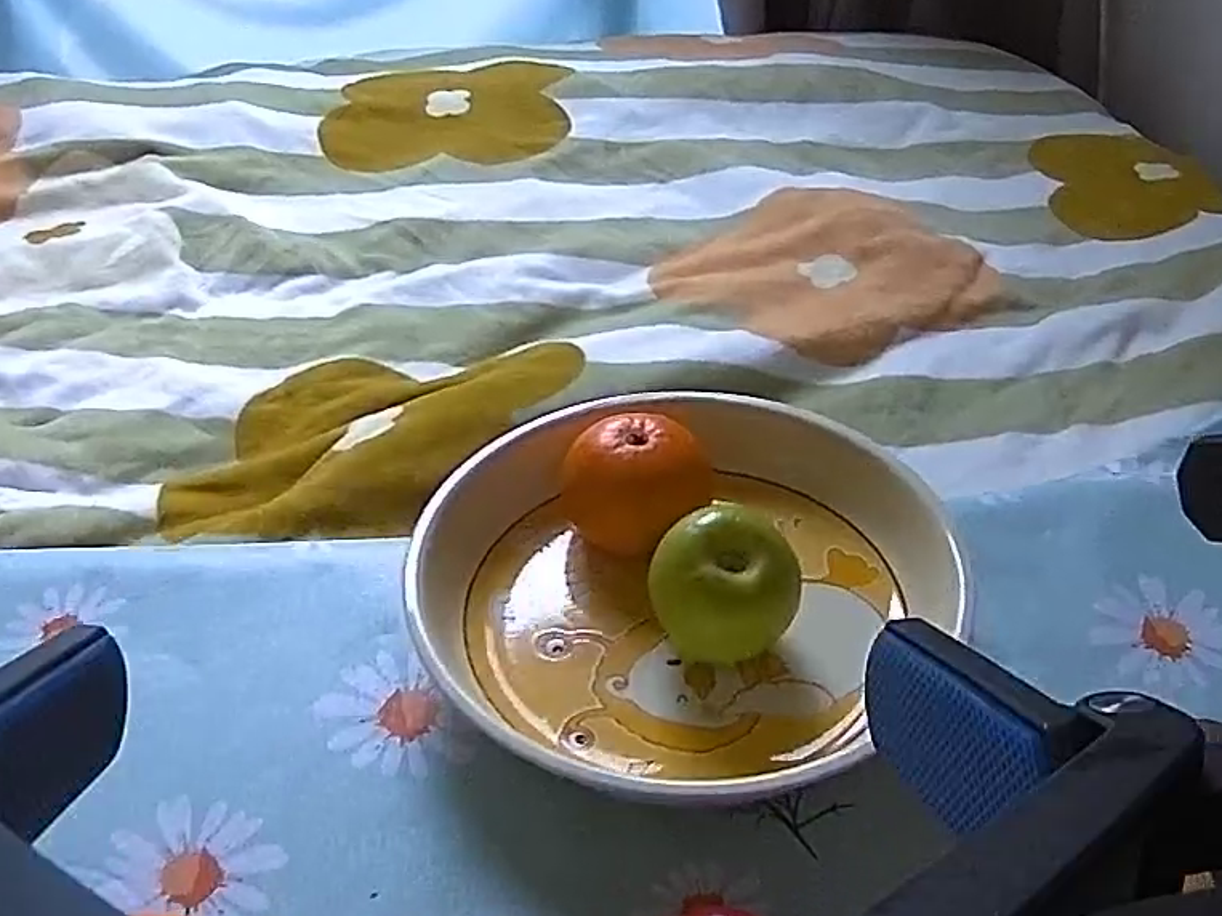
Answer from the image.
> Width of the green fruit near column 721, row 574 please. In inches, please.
2.0in
